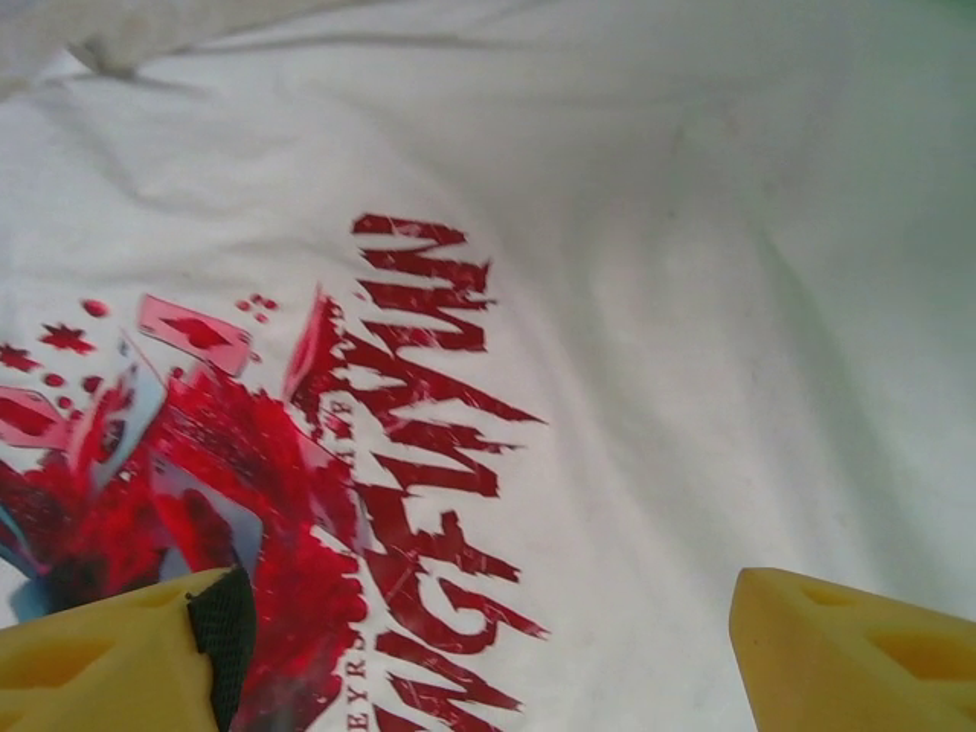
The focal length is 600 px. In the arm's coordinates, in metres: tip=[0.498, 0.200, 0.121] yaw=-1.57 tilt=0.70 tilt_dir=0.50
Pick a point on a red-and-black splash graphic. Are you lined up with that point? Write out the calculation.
Red-and-black splash graphic: at (185, 471)
Spot straight below the gripper: (615, 530)
Error right in the image ≈ -0.179 m
Error up in the image ≈ 0.018 m
Image right, in the arm's axes = (cos(yaw), sin(yaw)) = (cos(-1.57), sin(-1.57)) = (0.001, -1.000)
Image up, in the arm's axes = (-sin(yaw), cos(yaw)) = (1.000, 0.001)
Move = error right × image right + error up × image up = -0.179 × (0.001, -1.000) + 0.018 × (1.000, 0.001) = (0.018, 0.179) m
New position = tip + move = (0.498, 0.200) + (0.018, 0.179) = (0.516, 0.379) m
Length of the move = √(0.018² + 0.179²) = 0.180 m
Lined up (within 0.02 m)? 0.180 ≥ 0.02, so no
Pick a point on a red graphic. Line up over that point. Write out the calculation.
Red graphic: at (66, 339)
Spot straight below the gripper: (615, 530)
Error right in the image ≈ -0.262 m
Error up in the image ≈ 0.082 m
Image right, in the arm's axes = (cos(yaw), sin(yaw)) = (cos(-1.57), sin(-1.57)) = (0.001, -1.000)
Image up, in the arm's axes = (-sin(yaw), cos(yaw)) = (1.000, 0.001)
Move = error right × image right + error up × image up = -0.262 × (0.001, -1.000) + 0.082 × (1.000, 0.001) = (0.082, 0.262) m
New position = tip + move = (0.498, 0.200) + (0.082, 0.262) = (0.580, 0.462) m
Length of the move = √(0.082² + 0.262²) = 0.275 m
Lined up already (within 0.02 m)? 0.275 ≥ 0.02, so no
